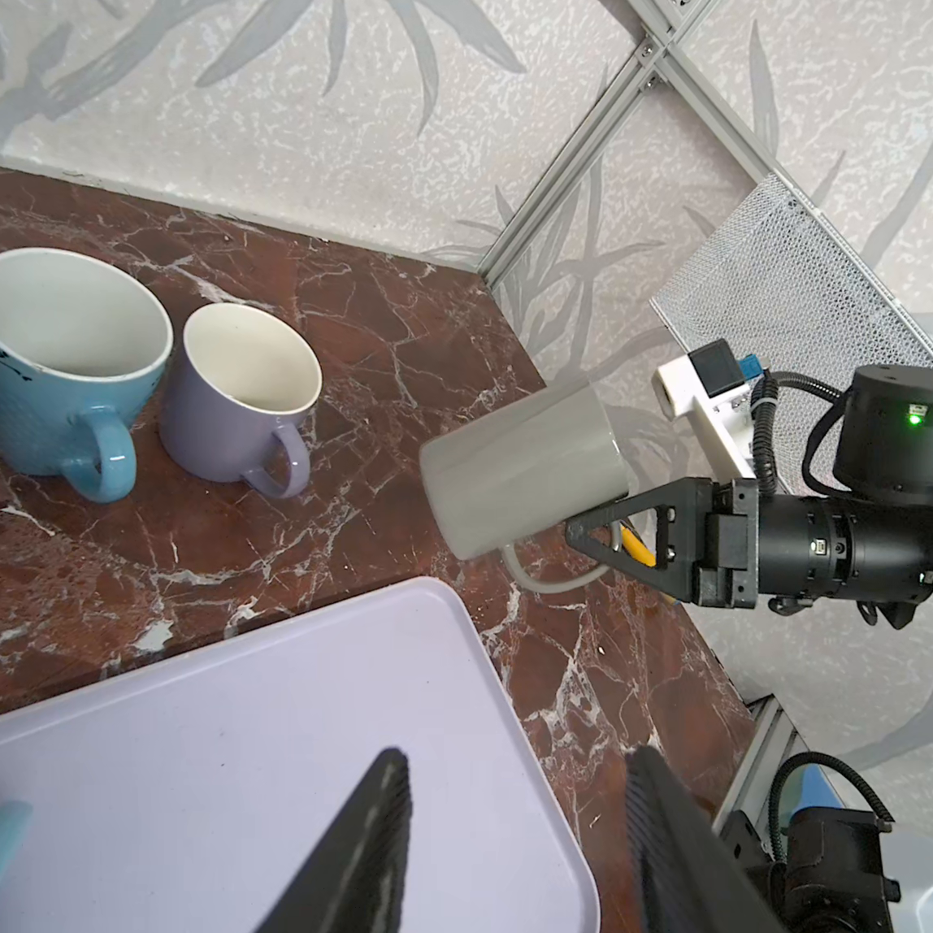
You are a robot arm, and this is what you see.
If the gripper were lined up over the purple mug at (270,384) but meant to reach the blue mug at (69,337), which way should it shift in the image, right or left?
Left
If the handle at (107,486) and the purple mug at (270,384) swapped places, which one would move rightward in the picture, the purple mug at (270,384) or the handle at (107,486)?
The handle
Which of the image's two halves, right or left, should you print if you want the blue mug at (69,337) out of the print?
Right
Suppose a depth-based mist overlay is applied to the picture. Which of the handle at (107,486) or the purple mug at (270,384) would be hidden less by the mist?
The handle
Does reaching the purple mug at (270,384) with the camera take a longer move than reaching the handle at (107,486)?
Yes
